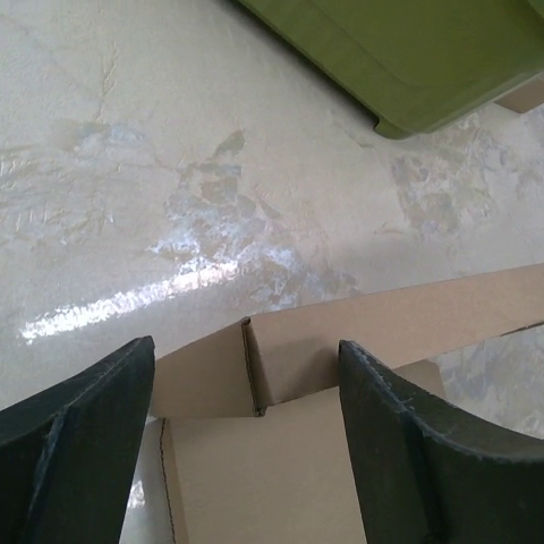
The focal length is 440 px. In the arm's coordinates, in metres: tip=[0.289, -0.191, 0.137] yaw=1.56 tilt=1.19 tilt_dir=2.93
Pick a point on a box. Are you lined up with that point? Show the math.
Box: pixel (255, 459)
Where the gripper would land if lowered straight down: (244, 348)
Offset right in the image ≈ 0.067 m
Offset up in the image ≈ -0.048 m
Image right, in the arm's axes = (cos(yaw), sin(yaw)) = (cos(1.56), sin(1.56)) = (0.011, 1.000)
Image up, in the arm's axes = (-sin(yaw), cos(yaw)) = (-1.000, 0.011)
Move = offset right × image right + offset up × image up = 0.067 × (0.011, 1.000) + (-0.048) × (-1.000, 0.011) = (0.049, 0.066) m
Goal = tip + move = (0.289, -0.191) + (0.049, 0.066) = (0.338, -0.125) m
Length of the move = √(0.049² + 0.066²) = 0.082 m
Lined up (within 0.02 m)? 0.082 ≥ 0.02, so no
